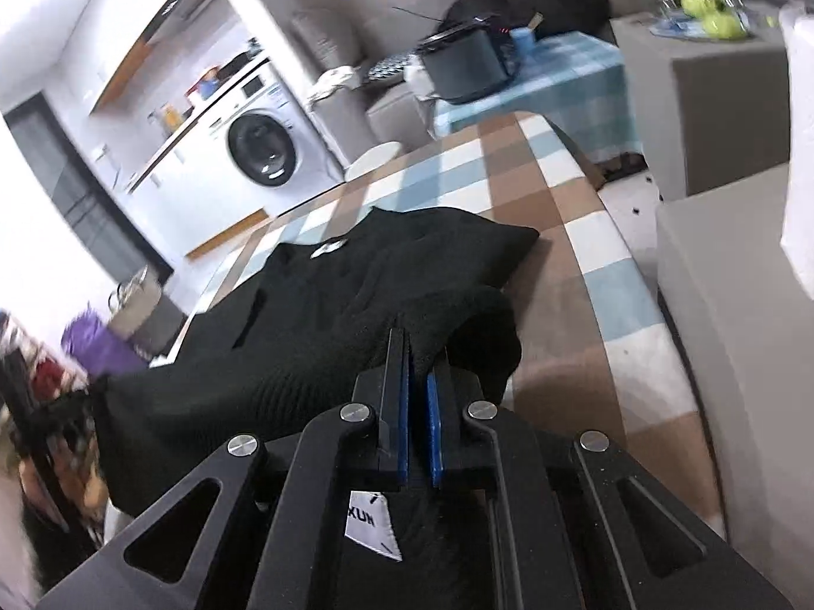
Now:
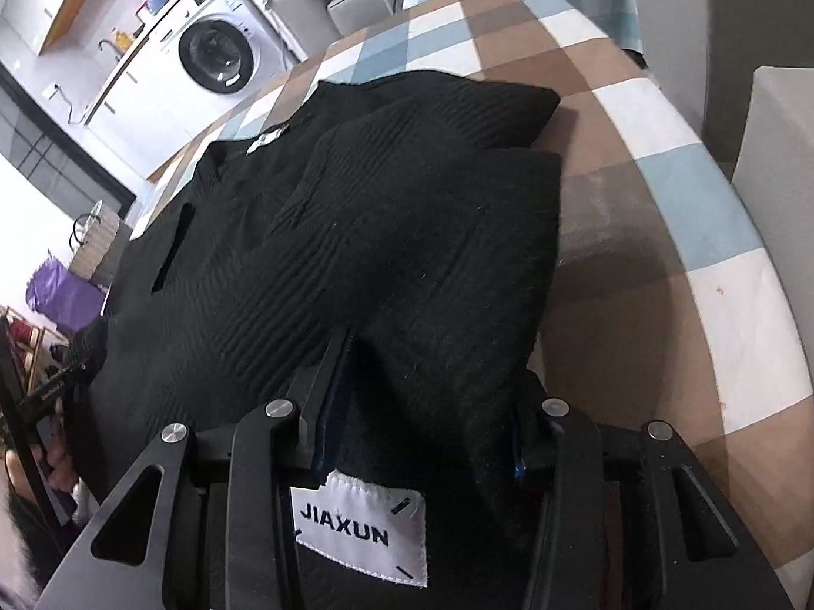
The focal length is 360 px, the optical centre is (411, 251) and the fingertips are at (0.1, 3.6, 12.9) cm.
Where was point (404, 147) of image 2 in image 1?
[436, 269]
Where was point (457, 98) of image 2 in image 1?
[469, 235]
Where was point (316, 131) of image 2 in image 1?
[371, 249]
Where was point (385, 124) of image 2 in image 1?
[421, 250]
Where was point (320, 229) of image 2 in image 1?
[380, 318]
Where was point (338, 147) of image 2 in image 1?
[389, 264]
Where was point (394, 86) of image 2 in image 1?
[429, 219]
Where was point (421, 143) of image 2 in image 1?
[448, 266]
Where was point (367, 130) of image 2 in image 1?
[408, 253]
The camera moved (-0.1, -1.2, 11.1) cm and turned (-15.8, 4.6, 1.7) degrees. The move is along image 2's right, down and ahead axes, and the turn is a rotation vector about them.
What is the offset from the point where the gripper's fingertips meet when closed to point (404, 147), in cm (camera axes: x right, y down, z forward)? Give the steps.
Match in image 1: (436, 269)
Lens distortion: too large to triangulate
Estimated depth ≈ 20.0 cm
Right of the camera = (x - centre x) × depth / focal length = (404 - 411) × 20.0 / 360 = -0.4 cm
Down from the camera = (y - centre y) × depth / focal length = (147 - 251) × 20.0 / 360 = -5.8 cm
Offset = (right, down, depth) - fingertips = (-0.4, -5.8, 20.0) - (0.1, 3.6, 12.9) = (-0.5, -9.4, 7.1) cm
Between the fingers? no
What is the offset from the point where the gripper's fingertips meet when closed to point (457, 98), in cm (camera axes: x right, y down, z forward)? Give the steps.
Match in image 1: (469, 235)
Lens distortion: too large to triangulate
Estimated depth ≈ 19.7 cm
Right of the camera ≈ 2.7 cm
Down from the camera ≈ -9.0 cm
Offset = (right, down, depth) - fingertips = (2.7, -9.0, 19.7) - (0.1, 3.6, 12.9) = (2.6, -12.6, 6.8) cm
Between the fingers? no
